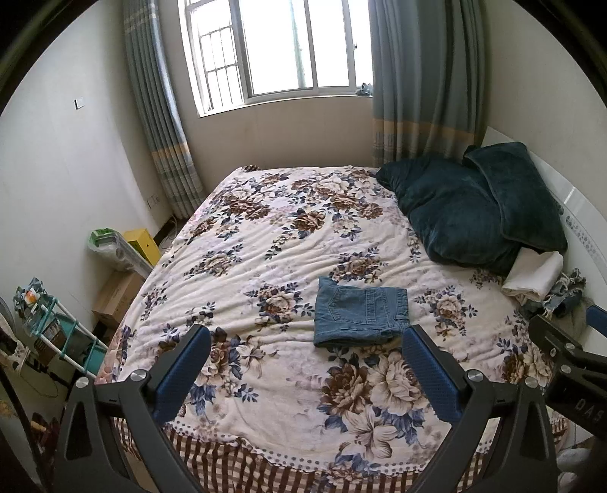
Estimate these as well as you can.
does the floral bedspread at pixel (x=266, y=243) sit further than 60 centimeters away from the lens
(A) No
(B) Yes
B
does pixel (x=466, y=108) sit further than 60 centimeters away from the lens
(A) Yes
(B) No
A
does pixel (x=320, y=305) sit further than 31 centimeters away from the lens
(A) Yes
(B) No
A
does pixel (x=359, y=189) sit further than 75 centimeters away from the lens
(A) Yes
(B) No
A
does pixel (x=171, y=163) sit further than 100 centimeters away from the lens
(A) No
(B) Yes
B
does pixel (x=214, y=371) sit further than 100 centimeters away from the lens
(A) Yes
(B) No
B
